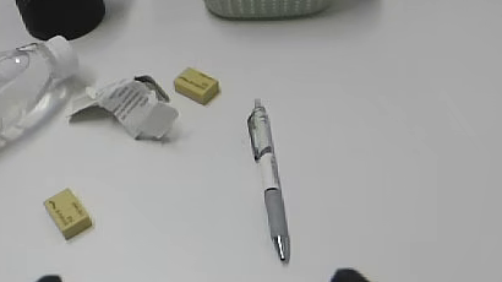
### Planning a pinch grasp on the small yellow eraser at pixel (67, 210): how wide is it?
About 2.2 centimeters.

